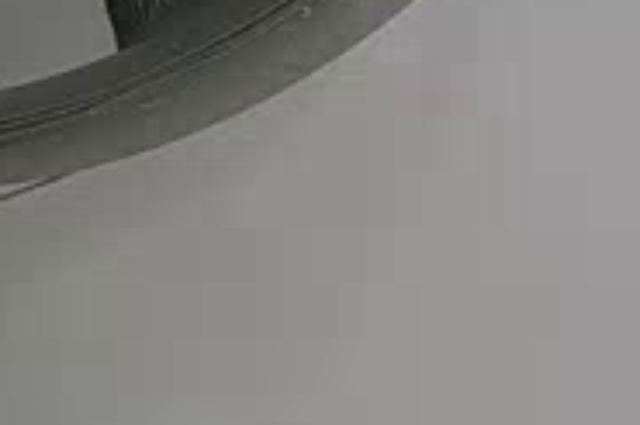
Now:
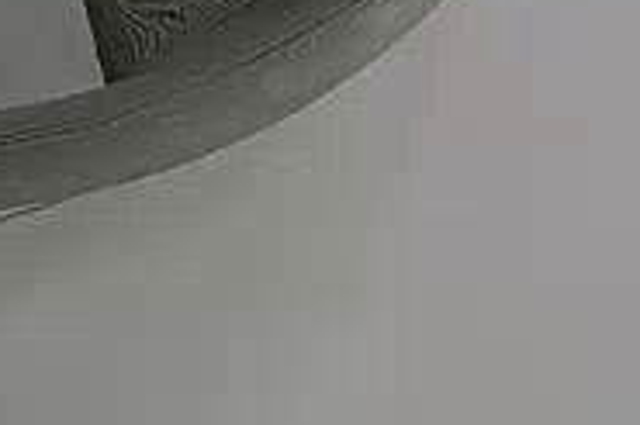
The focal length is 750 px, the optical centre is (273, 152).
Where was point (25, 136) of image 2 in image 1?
moved
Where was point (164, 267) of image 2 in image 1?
[203, 150]
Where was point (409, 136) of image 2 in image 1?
out of view
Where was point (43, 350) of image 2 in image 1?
[83, 245]
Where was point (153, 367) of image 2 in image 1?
[200, 256]
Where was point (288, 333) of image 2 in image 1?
[342, 211]
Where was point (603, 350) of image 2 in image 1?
out of view
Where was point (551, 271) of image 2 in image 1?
[628, 127]
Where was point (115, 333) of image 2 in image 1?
[157, 223]
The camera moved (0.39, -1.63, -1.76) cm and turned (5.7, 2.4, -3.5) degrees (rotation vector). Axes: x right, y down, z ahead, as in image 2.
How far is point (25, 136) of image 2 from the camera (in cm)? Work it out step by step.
Match in image 1: it moved, so can't triangulate
Depth by eye ≈ 11.3 cm
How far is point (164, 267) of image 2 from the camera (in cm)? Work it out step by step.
Match in image 1: (203, 150)
Lens distortion: small
Corrected for the turn = (203, 150) rotated by (-5.7, -2.4, 3.5) degrees = (169, 220)
Shift in y = 220 − 267 = -47 px
Pixels from centre = 220 − 152 = 68 px
Depth = (focal length × move down − pixels from centre × move ahead) / shift = (750 × (-1.63) − 68 × (-1.76)) / (-47) = (-1222.5 − (-119.68)) / (-47) = -1102.82 / (-47) = 23.5 cm
